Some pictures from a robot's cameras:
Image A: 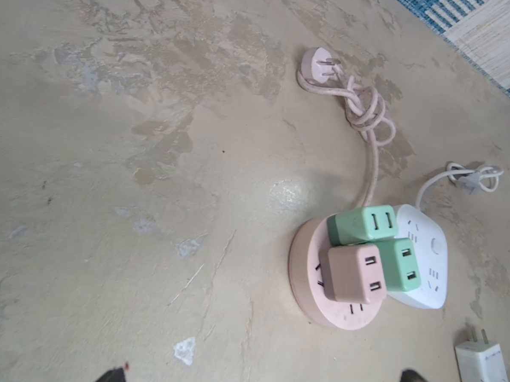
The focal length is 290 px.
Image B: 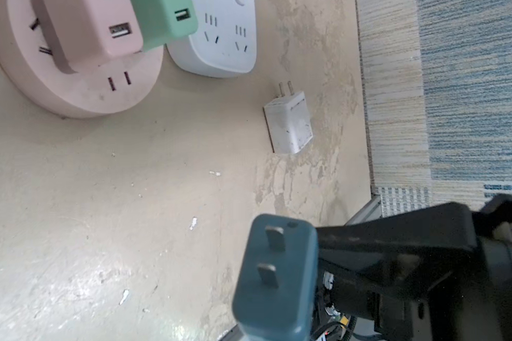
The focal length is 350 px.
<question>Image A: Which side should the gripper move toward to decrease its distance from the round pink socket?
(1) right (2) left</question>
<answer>(1) right</answer>
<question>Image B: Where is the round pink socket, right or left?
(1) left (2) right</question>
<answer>(1) left</answer>
